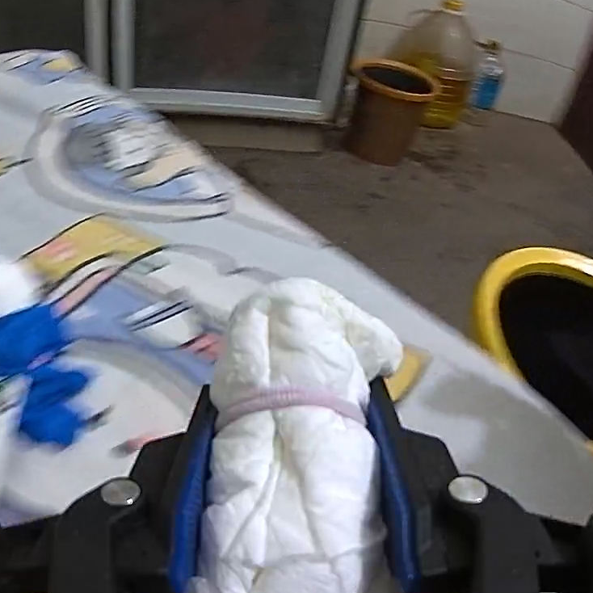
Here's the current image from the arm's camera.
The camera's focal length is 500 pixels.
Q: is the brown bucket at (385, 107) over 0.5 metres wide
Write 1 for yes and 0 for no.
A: 0
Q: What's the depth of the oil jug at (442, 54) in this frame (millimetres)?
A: Maybe 1590 millimetres.
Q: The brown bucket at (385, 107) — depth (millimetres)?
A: The camera is 1345 millimetres from the brown bucket at (385, 107).
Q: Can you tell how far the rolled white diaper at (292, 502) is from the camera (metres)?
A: The camera is 0.081 metres from the rolled white diaper at (292, 502).
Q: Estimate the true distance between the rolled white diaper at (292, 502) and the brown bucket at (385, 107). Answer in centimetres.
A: I'd say 139.3 centimetres.
